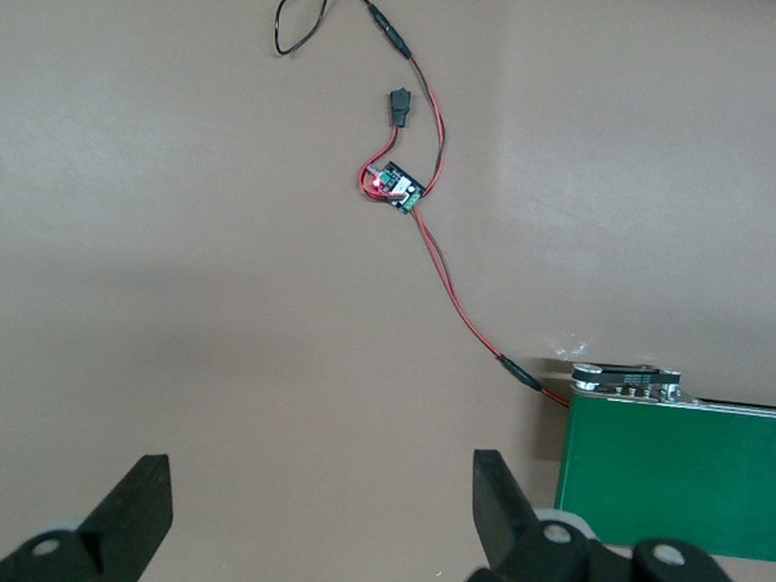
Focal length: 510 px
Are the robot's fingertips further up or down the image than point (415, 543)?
up
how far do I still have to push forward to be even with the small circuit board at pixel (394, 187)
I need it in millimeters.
391
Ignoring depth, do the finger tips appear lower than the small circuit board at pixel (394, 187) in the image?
yes
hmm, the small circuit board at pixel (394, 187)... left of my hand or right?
right
